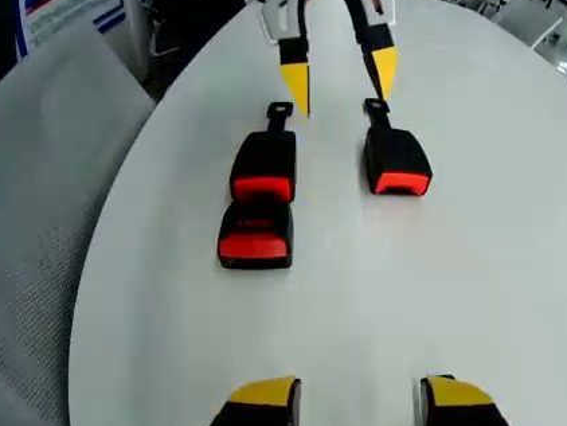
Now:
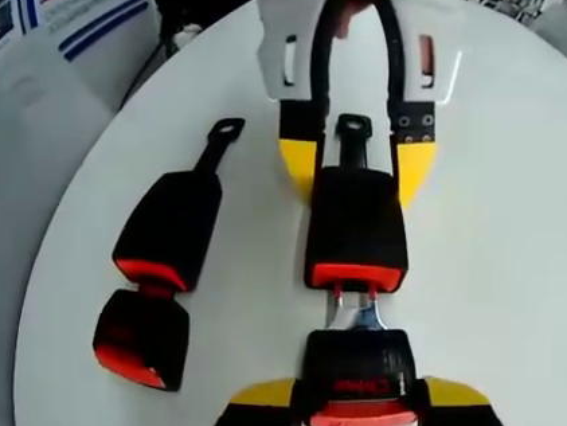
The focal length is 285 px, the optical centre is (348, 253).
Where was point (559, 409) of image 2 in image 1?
[543, 277]
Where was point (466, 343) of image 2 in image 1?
[470, 228]
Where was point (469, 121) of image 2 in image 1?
[448, 103]
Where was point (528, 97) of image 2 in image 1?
[491, 84]
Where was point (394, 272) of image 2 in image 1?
[424, 178]
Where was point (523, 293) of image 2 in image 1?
[499, 204]
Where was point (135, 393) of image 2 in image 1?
[245, 283]
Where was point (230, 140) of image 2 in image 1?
[286, 115]
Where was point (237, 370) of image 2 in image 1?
[332, 248]
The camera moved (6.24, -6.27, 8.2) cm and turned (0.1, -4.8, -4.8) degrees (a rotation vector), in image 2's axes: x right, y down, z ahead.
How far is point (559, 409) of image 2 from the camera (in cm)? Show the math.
Same point in image 1: (543, 277)
Lens distortion: too large to triangulate
Depth ≈ 12.7 cm
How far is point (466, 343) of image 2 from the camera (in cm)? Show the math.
Same point in image 1: (470, 228)
Lens distortion: too large to triangulate
Depth ≈ 14.6 cm
